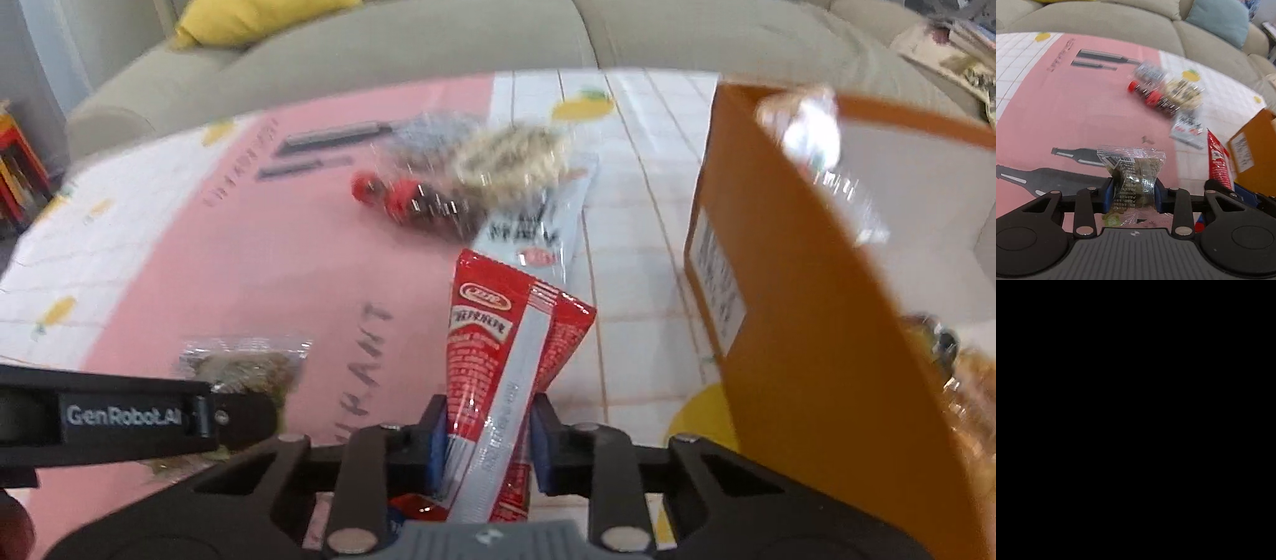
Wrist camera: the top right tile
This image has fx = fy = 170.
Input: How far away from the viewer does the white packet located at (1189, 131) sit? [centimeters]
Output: About 28.4 cm.
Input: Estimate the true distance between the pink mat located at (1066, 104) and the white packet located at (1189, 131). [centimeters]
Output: About 21.3 cm.
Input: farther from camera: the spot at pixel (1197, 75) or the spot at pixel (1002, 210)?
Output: The spot at pixel (1197, 75).
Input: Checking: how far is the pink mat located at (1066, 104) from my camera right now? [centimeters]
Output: About 25.0 cm.
